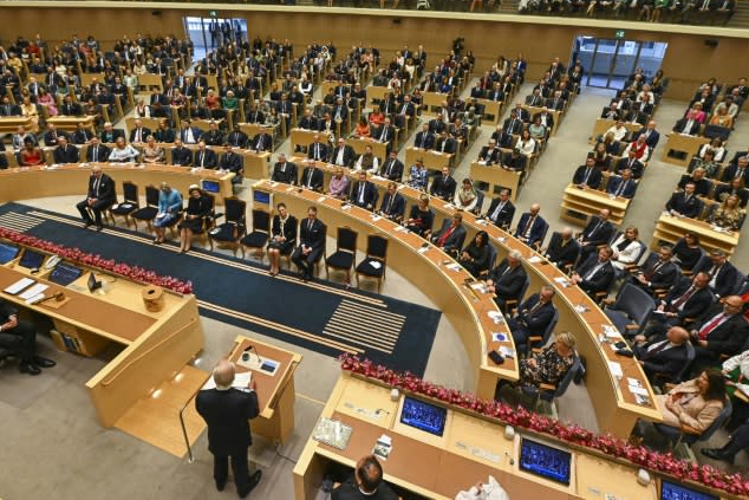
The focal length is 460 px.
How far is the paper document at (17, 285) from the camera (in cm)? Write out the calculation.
Edges: (8, 293), (31, 278)
True size ≈ 33.1 cm
Size in pixels = sqrt((31 - 8)^2 + (293 - 278)^2) = 27 px
Distance from the camera = focal length * true size / size in pixels = 460 * 33.1 / 27 = 563.9 cm
